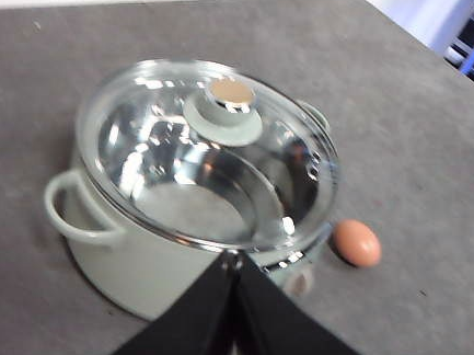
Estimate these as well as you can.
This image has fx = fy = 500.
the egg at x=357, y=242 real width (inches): 2.3
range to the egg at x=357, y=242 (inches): 21.5
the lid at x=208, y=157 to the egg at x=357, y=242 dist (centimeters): 19.0
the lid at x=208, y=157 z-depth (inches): 22.1
